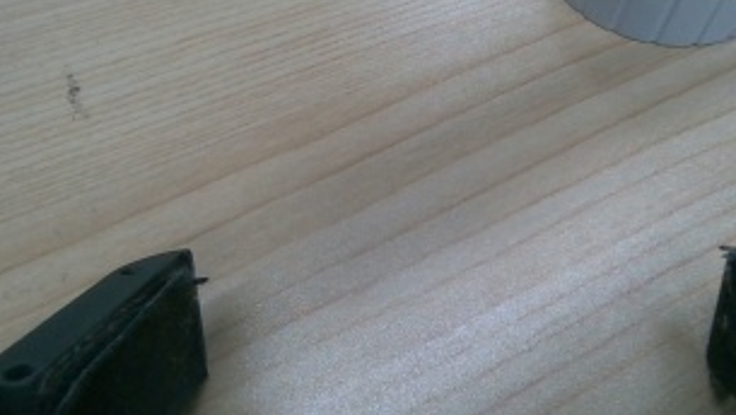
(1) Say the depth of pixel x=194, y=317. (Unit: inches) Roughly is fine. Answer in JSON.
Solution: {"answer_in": 3}
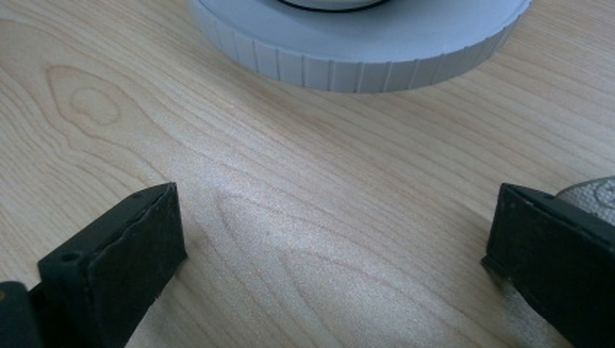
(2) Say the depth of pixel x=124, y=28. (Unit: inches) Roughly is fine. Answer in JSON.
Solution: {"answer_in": 5}
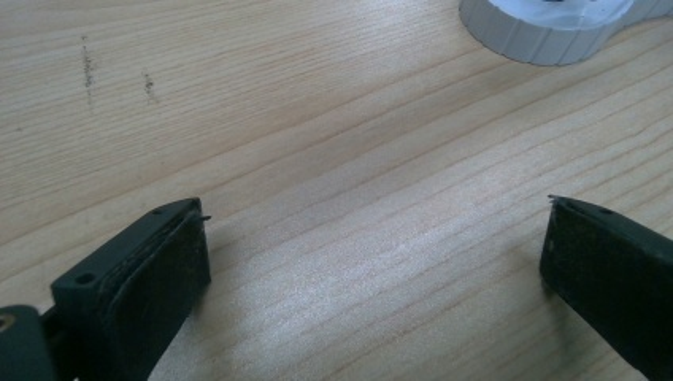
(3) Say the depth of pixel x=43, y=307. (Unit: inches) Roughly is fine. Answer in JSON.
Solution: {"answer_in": 4}
